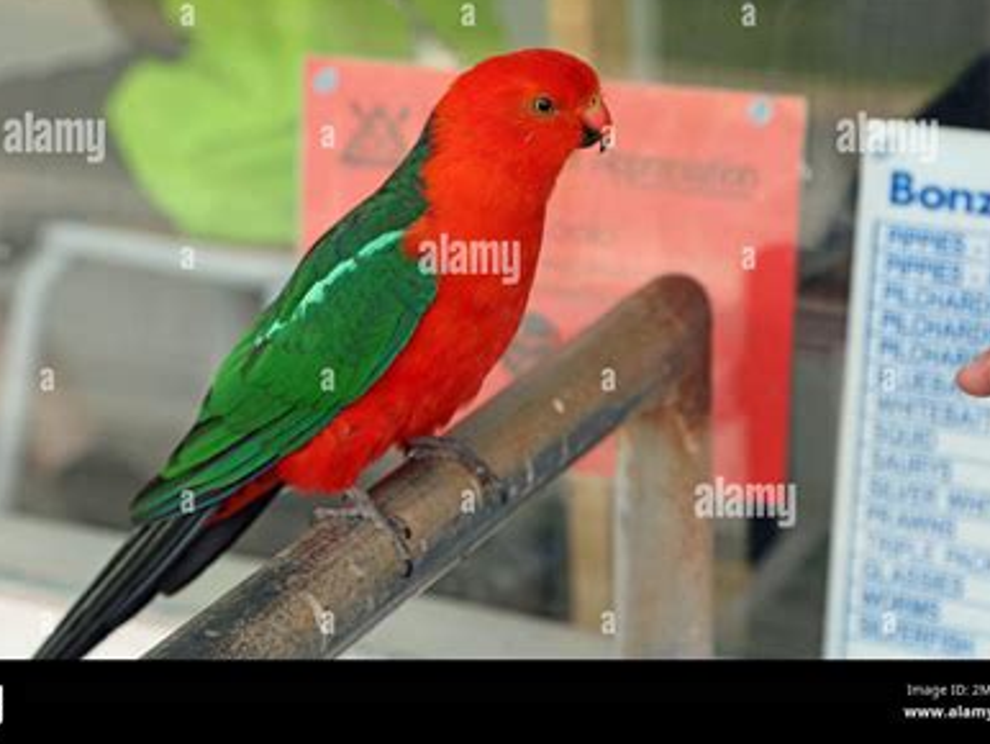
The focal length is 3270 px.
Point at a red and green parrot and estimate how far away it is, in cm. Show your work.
Location: (365, 332)
Edge pixels: (78, 655), (591, 70)
Size in the image = √((591 - 78)² + (655 - 70)²) = 778 px
Physical size ≈ 42.2 cm
Depth = focal length · physical size / size in the image = 3270 · 42.2 / 778 = 177.4 cm
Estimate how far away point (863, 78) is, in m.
2.084
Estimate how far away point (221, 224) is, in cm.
229.1
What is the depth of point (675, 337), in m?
1.956
